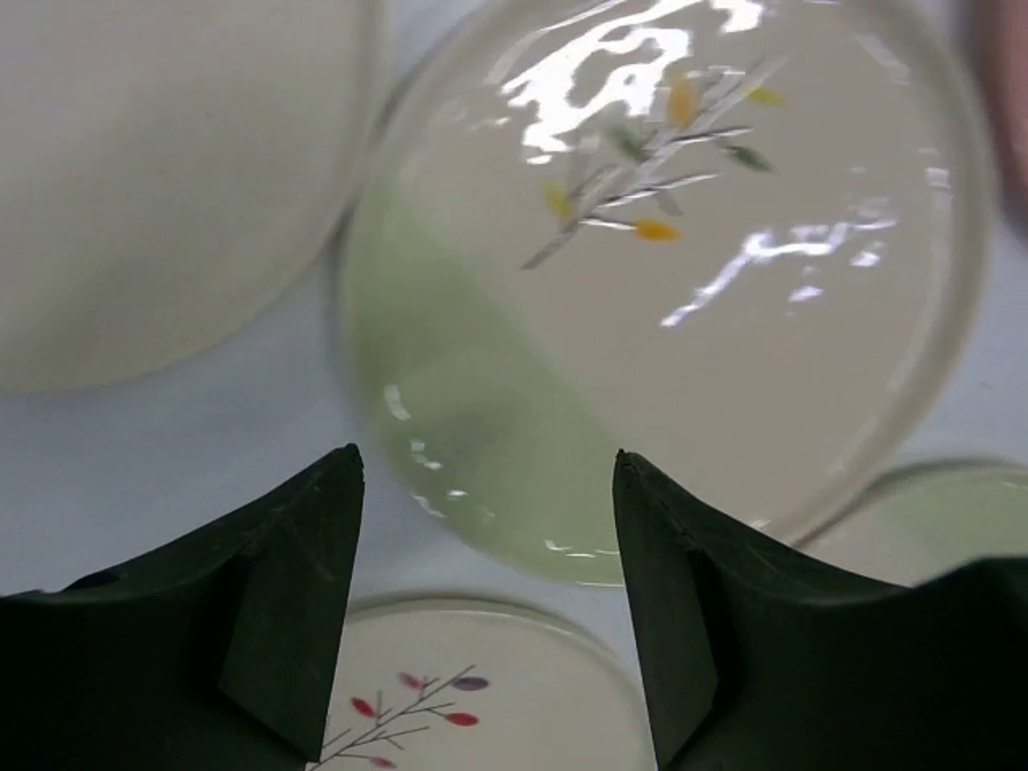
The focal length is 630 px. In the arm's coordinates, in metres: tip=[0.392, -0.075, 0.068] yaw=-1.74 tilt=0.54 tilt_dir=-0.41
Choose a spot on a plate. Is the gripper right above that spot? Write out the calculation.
Plate: at (677, 232)
Spot straight below the gripper: (473, 380)
Gap right in the image ~ 0.066 m
Gap up in the image ~ 0.046 m
Image right, in the arm's axes = (cos(yaw), sin(yaw)) = (cos(-1.74), sin(-1.74)) = (-0.168, -0.986)
Image up, in the arm's axes = (-sin(yaw), cos(yaw)) = (0.986, -0.168)
Move = gap right * image right + gap up * image up = 0.066 * (-0.168, -0.986) + 0.046 * (0.986, -0.168) = (0.034, -0.073) m
New position = tip + move = (0.392, -0.075) + (0.034, -0.073) = (0.426, -0.148) m
Distance to move = sqrt(0.034**2 + (-0.073)**2) = 0.081 m
Lined up (within 0.02 m)? 0.081 >= 0.02, so no
